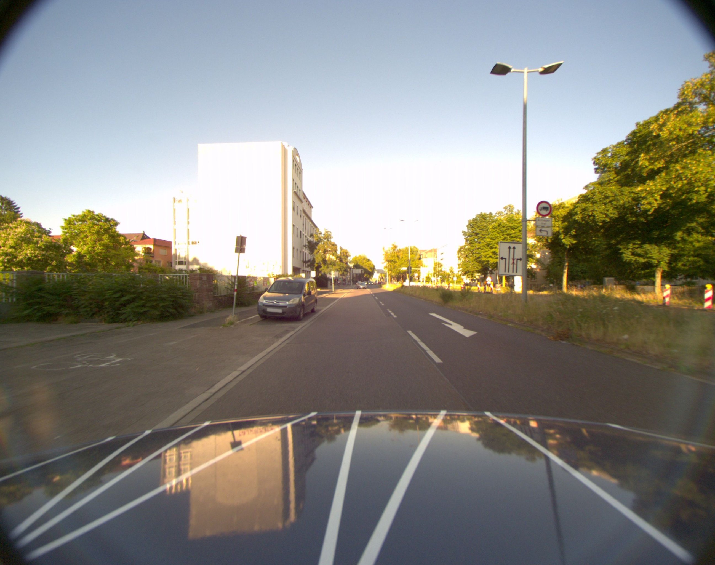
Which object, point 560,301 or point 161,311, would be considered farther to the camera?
point 161,311

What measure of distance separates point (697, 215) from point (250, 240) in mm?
43693

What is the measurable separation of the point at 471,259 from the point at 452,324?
5037cm

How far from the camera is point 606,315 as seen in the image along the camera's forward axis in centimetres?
599

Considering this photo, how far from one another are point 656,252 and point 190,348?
2995cm

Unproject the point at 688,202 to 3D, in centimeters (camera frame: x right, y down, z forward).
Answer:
(2063, -519, 1569)

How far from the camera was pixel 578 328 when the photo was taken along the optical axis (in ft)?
20.4

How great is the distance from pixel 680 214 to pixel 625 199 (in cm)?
356

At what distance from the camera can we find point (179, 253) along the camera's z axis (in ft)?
150

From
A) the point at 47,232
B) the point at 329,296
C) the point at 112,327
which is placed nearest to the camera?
the point at 112,327

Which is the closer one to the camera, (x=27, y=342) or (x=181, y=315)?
(x=27, y=342)

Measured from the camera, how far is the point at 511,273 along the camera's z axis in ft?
38.9

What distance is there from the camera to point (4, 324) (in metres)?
8.39

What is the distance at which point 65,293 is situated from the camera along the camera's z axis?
8753 millimetres

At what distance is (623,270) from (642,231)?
26.4ft

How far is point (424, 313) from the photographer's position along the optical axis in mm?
12144

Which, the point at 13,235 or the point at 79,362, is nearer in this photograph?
the point at 79,362

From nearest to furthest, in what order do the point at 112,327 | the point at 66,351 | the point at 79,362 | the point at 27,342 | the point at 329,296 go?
the point at 79,362 < the point at 66,351 < the point at 27,342 < the point at 112,327 < the point at 329,296

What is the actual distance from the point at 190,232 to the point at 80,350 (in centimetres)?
4745

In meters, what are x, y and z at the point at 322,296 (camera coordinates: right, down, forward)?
(-3.99, 1.19, 27.39)

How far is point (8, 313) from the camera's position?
27.7 ft

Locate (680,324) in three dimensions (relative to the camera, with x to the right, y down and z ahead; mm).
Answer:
(7393, 910, 5772)

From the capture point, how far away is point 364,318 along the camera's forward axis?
37.3ft
